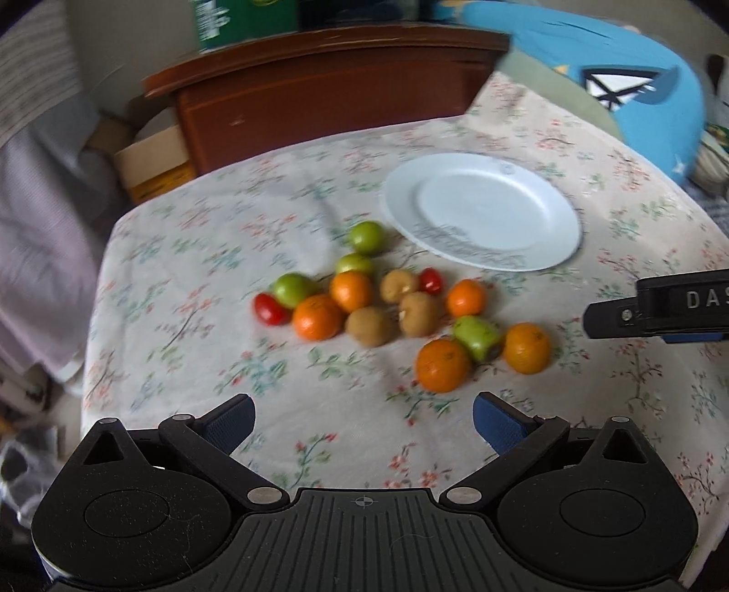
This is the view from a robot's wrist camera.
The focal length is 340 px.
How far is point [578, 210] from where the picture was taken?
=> 0.330 meters.
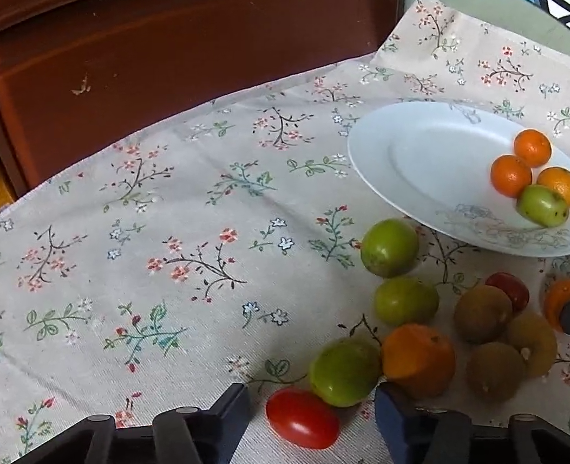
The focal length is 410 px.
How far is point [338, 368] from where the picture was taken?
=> 0.145 meters.
